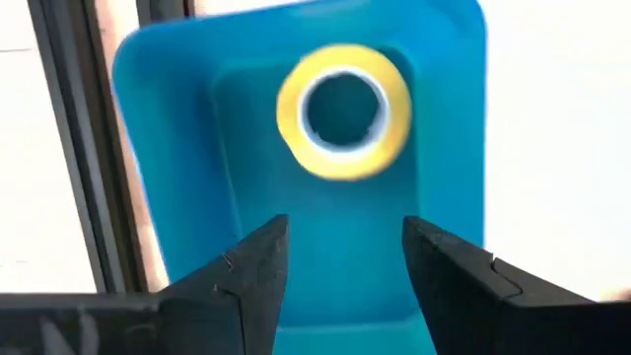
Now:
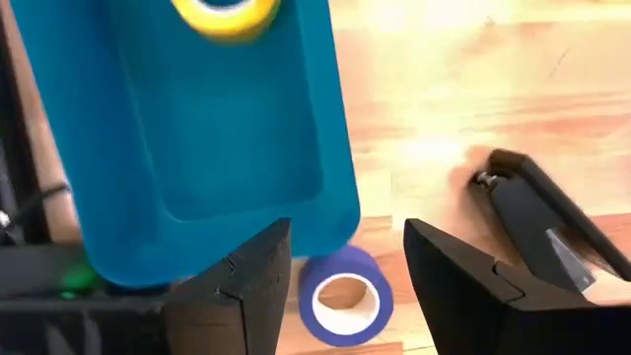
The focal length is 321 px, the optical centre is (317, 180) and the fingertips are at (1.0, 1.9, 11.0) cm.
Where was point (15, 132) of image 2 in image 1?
[129, 242]
